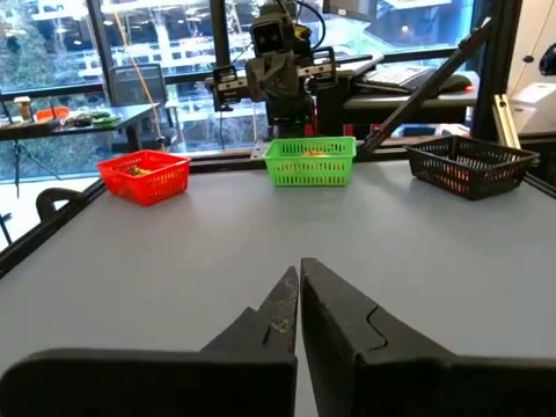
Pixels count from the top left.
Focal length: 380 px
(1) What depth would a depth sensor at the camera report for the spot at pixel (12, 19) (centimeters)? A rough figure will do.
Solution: 288 centimeters
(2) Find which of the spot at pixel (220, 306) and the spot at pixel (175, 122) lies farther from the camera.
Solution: the spot at pixel (175, 122)
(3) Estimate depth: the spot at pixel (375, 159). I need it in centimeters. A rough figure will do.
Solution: 74 centimeters
